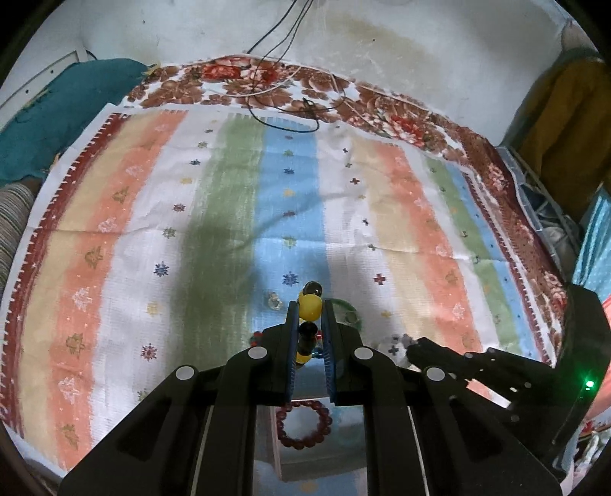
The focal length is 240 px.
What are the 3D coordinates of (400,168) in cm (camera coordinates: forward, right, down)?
(58.1, 24.8, -22.9)

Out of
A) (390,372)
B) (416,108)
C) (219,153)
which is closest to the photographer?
(390,372)

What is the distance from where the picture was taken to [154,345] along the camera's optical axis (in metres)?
0.223

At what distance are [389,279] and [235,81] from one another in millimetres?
743

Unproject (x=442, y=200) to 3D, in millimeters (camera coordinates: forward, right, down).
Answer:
(571, 372, -143)

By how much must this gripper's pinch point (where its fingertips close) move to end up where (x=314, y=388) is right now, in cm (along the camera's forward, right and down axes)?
(12.7, 0.6, 13.6)

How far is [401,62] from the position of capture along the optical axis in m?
0.636

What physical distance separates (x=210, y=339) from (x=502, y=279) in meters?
0.689

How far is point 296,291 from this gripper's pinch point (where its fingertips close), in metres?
0.195

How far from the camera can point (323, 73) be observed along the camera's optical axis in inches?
26.27

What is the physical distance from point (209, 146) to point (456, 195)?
701mm

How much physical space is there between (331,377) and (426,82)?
1087mm

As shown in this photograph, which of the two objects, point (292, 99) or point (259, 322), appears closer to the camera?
point (259, 322)

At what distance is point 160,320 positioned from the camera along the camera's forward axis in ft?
0.798

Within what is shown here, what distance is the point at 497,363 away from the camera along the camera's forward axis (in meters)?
0.127

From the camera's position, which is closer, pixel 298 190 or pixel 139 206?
pixel 139 206

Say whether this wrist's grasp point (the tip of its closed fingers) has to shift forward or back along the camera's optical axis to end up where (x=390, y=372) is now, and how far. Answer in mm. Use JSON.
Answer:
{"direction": "back", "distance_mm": 65}

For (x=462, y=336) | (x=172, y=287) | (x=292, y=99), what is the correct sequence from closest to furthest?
(x=172, y=287) < (x=462, y=336) < (x=292, y=99)

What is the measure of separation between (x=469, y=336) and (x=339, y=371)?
43.5cm

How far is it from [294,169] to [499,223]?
0.764 meters

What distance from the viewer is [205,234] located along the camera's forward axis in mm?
328

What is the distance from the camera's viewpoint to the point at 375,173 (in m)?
0.525

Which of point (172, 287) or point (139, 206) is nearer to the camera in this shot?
point (172, 287)

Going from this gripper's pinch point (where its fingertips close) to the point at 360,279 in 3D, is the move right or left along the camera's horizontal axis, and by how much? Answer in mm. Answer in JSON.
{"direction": "right", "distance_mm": 79}

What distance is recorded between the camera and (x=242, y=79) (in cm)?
60.1

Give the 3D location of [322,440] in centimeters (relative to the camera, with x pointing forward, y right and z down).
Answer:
(21.8, 1.6, 23.0)

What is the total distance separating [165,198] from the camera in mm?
338
